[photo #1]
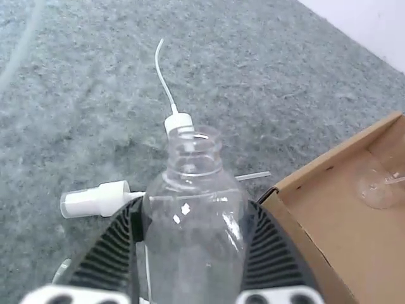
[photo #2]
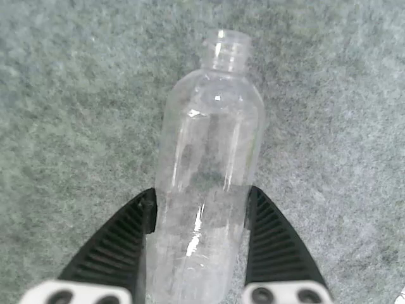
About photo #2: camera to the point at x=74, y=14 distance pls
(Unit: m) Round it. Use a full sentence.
The point at x=74, y=14 sits 0.12 m from the camera.
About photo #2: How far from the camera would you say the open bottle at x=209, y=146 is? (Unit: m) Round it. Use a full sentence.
The distance between the lens and the open bottle at x=209, y=146 is 0.13 m.
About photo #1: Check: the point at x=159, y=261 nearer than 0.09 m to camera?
no
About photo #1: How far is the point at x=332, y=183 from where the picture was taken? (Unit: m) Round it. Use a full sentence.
The depth of the point at x=332, y=183 is 0.33 m.
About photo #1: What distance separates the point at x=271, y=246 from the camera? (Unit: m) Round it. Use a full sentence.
The camera sees the point at x=271, y=246 at a depth of 0.10 m.
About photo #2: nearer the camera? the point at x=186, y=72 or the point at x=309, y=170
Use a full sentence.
Depth-wise, of the point at x=186, y=72 and the point at x=309, y=170, the nearer is the point at x=186, y=72.
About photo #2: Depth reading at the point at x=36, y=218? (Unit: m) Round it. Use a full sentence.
In camera coordinates, the point at x=36, y=218 has a depth of 0.14 m.
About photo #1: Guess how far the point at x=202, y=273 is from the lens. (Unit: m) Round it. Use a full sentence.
The photo places the point at x=202, y=273 at a depth of 0.12 m.
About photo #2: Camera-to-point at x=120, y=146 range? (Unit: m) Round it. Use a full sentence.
From where the picture was taken, the point at x=120, y=146 is about 0.14 m away.
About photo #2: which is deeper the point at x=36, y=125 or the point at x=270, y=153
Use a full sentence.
Of the pair the point at x=36, y=125 and the point at x=270, y=153, the one farther out is the point at x=270, y=153.
